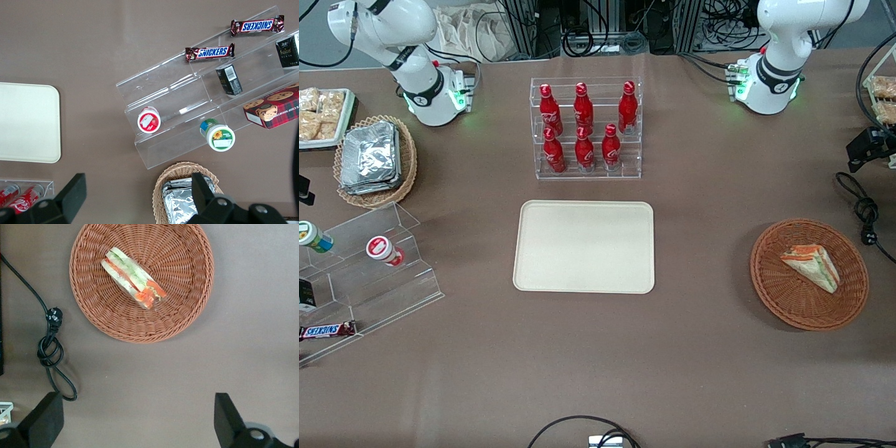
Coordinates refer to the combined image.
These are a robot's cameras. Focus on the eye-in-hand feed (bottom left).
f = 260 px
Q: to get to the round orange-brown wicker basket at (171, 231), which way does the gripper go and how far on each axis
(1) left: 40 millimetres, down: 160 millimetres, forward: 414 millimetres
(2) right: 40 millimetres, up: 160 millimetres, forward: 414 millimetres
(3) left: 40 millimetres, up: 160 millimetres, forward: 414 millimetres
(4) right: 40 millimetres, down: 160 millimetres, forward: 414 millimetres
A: 2
